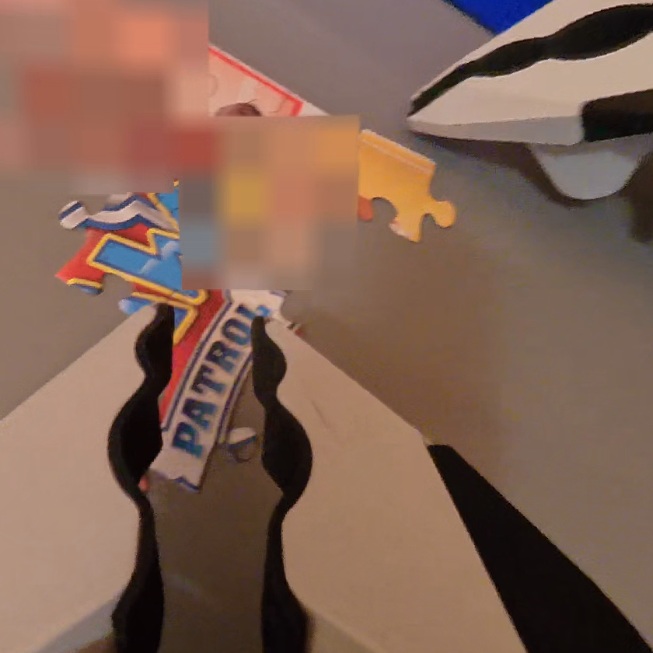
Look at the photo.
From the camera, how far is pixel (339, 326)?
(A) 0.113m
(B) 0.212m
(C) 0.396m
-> (B)
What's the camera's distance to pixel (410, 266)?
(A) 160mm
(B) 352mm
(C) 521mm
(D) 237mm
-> (D)
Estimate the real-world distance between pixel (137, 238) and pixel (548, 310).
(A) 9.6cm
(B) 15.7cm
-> (B)
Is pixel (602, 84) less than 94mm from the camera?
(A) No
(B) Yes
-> (A)
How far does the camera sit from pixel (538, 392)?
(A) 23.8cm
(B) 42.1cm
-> (A)
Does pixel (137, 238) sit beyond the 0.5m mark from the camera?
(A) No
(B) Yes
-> (A)
